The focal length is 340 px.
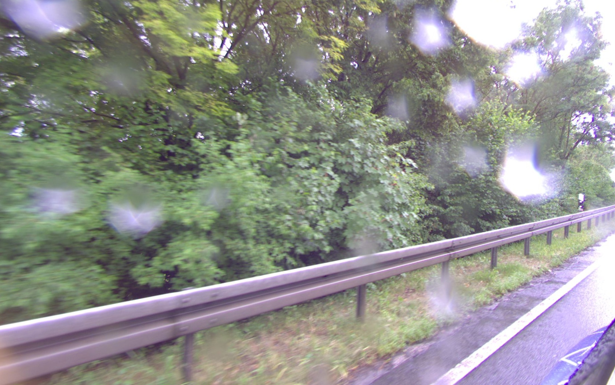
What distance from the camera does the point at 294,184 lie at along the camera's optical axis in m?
4.99

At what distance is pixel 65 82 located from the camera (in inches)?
177

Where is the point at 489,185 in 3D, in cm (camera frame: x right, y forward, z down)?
(489, 938, -18)

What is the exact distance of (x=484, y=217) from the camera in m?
10.2

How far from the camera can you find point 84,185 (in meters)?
3.42

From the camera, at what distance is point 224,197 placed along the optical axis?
11.3 feet

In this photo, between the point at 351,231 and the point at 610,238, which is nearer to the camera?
the point at 351,231

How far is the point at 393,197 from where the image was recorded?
18.8ft

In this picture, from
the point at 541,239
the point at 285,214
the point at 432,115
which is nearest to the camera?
the point at 285,214

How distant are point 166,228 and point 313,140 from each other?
10.1ft

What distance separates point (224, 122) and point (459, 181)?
6.66 metres

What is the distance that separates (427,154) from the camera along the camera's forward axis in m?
10.1

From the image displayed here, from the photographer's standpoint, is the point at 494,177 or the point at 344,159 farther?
the point at 494,177

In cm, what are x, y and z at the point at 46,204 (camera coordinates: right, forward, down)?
(-250, 321, 11)

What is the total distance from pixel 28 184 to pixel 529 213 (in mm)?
12001

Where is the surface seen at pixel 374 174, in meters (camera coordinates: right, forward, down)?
(1.16, 6.03, -0.30)

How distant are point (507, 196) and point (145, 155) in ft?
30.2

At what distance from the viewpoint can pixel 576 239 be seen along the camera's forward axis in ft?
31.0

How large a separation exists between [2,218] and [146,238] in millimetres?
1409

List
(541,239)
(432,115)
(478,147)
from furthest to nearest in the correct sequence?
1. (541,239)
2. (478,147)
3. (432,115)

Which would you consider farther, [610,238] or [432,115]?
[610,238]

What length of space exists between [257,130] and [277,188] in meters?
2.08

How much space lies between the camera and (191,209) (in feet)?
10.8
